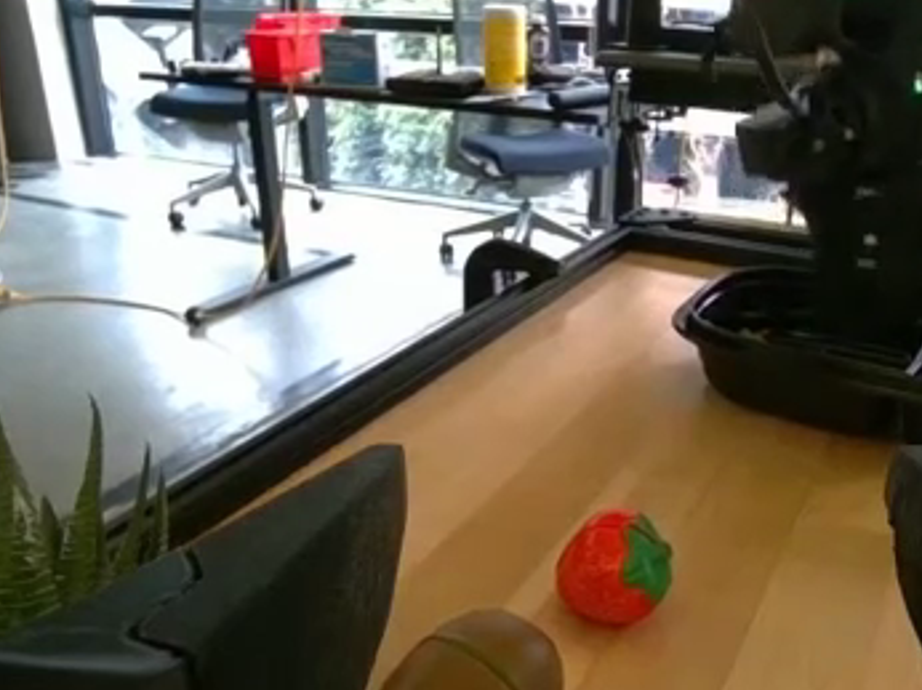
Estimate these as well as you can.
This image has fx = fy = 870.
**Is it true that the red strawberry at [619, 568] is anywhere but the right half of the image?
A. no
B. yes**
A

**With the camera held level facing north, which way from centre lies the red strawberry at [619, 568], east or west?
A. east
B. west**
A

